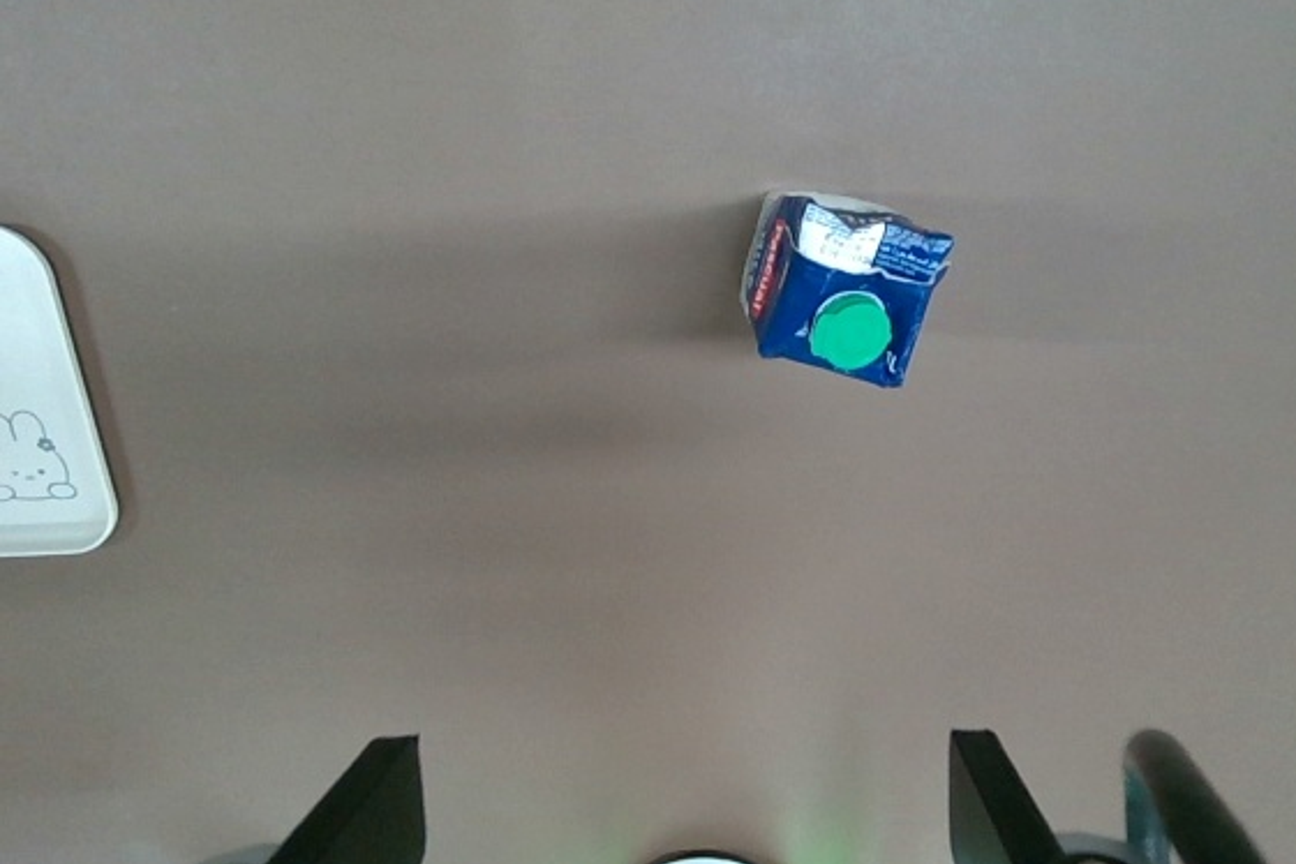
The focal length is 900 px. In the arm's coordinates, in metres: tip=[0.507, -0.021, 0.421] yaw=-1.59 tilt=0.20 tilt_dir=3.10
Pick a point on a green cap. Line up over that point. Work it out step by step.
Green cap: at (848, 326)
Where the gripper would land: (722, 304)
Error right in the image ≈ 0.056 m
Error up in the image ≈ 0.029 m (measured parallel to the ground, though from here the point appears below the landing spot)
Image right, in the arm's axes = (cos(yaw), sin(yaw)) = (cos(-1.59), sin(-1.59)) = (-0.019, -1.000)
Image up, in the arm's axes = (-sin(yaw), cos(yaw)) = (1.000, -0.019)
Move = error right × image right + error up × image up = 0.056 × (-0.019, -1.000) + 0.029 × (1.000, -0.019) = (0.028, -0.057) m
Target = tip + move = (0.507, -0.021) + (0.028, -0.057) = (0.535, -0.078) m
Length of the move = √(0.028² + (-0.057)²) = 0.064 m
Lined up before the move (within 0.02 m)? 0.064 ≥ 0.02, so no
